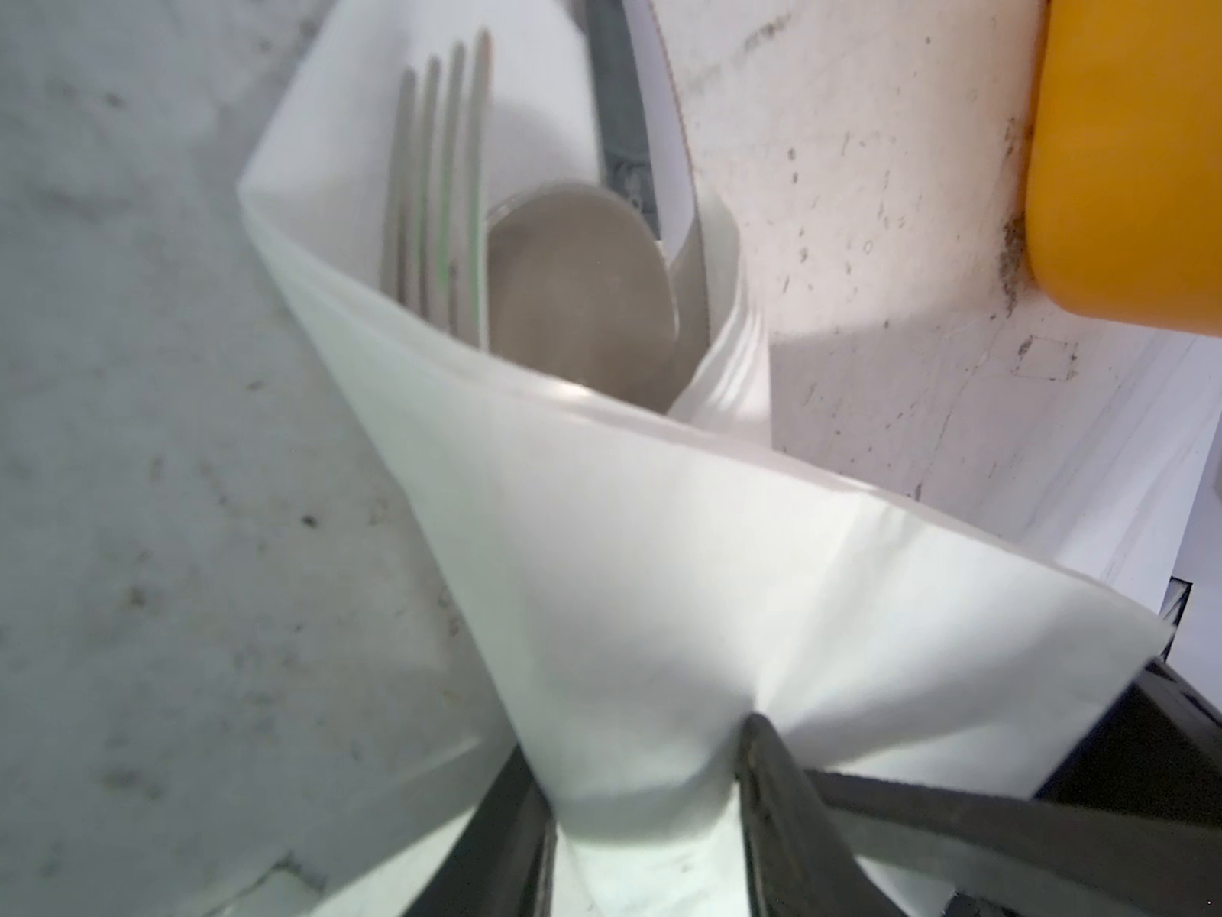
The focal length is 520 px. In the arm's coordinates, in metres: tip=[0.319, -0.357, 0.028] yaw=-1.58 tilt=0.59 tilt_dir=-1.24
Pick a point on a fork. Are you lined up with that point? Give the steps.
Fork: at (437, 181)
Going straight down, the gripper lands at: (650, 750)
Error right in the picture ~ -0.026 m
Error up in the picture ~ 0.086 m
Picture right, in the arm's axes = (cos(yaw), sin(yaw)) = (cos(-1.58), sin(-1.58)) = (-0.009, -1.000)
Picture up, in the arm's axes = (-sin(yaw), cos(yaw)) = (1.000, -0.009)
Move = error right * picture right + error up * picture up = -0.026 * (-0.009, -1.000) + 0.086 * (1.000, -0.009) = (0.086, 0.025) m
Goal = tip + move = (0.319, -0.357) + (0.086, 0.025) = (0.405, -0.332) m
Distance to move = sqrt(0.086**2 + 0.025**2) = 0.090 m
Lined up (within 0.02 m)? 0.090 >= 0.02, so no
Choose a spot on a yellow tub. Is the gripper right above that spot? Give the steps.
Yellow tub: at (1204, 158)
Going straight down, the gripper lands at: (650, 750)
Error right in the picture ~ 0.114 m
Error up in the picture ~ 0.099 m
Picture right, in the arm's axes = (cos(yaw), sin(yaw)) = (cos(-1.58), sin(-1.58)) = (-0.009, -1.000)
Picture up, in the arm's axes = (-sin(yaw), cos(yaw)) = (1.000, -0.009)
Move = error right * picture right + error up * picture up = 0.114 * (-0.009, -1.000) + 0.099 * (1.000, -0.009) = (0.098, -0.115) m
Goal = tip + move = (0.319, -0.357) + (0.098, -0.115) = (0.417, -0.472) m
Distance to move = sqrt(0.098**2 + (-0.115)**2) = 0.151 m
Lined up (within 0.02 m)? 0.151 >= 0.02, so no
